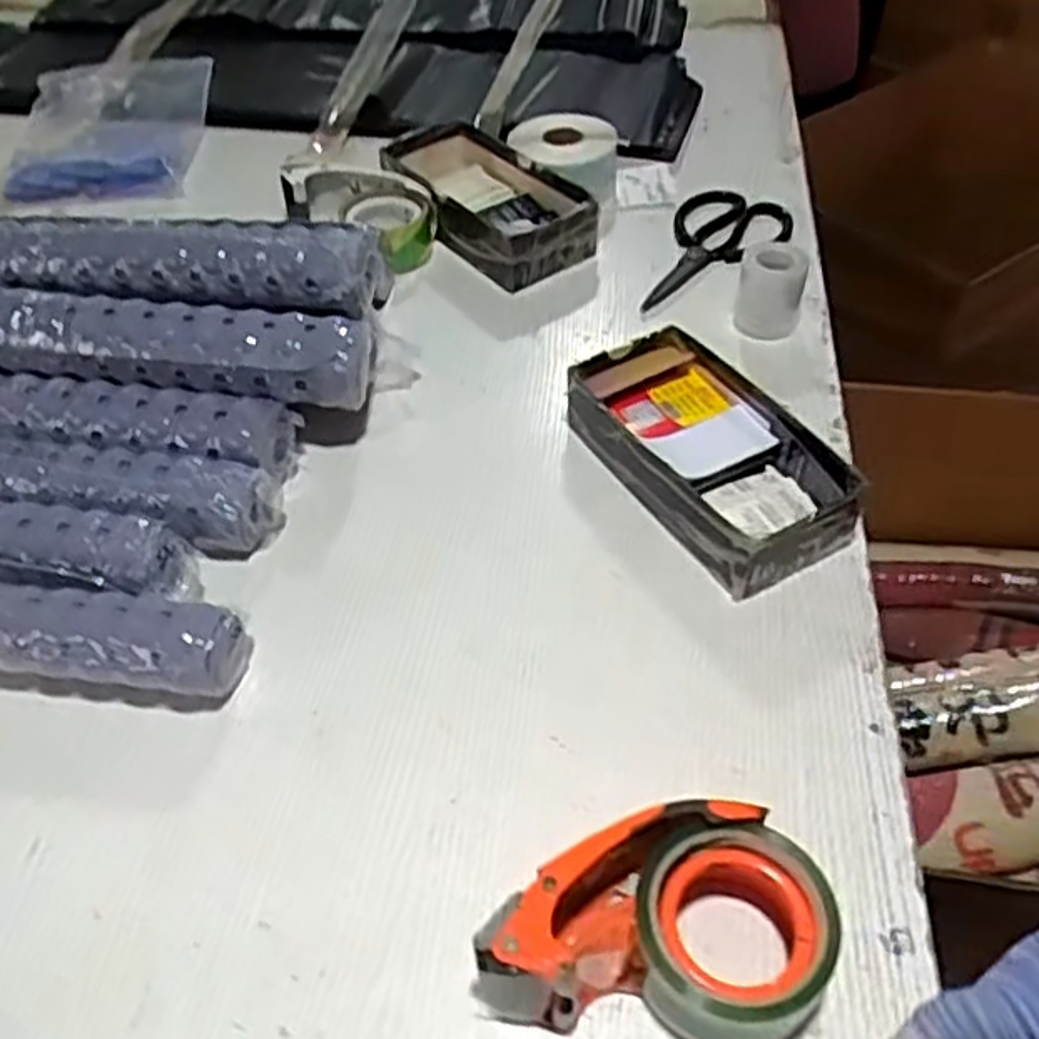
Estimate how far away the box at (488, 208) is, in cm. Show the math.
Edges: (405, 134), (578, 264)
Physical size ≈ 20.9 cm
Size in pixels = √((578 - 405)² + (264 - 134)²) = 216 px
Focal length ≈ 970 px
Distance from the camera = focal length · physical size / size in pixels = 970 · 20.9 / 216 = 93.9 cm
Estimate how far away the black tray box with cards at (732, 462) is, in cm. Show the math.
Edges: (609, 350), (821, 560)
Physical size ≈ 21.2 cm
Size in pixels = √((821 - 609)² + (560 - 350)²) = 298 px
Distance from the camera = focal length · physical size / size in pixels = 970 · 21.2 / 298 = 69.0 cm
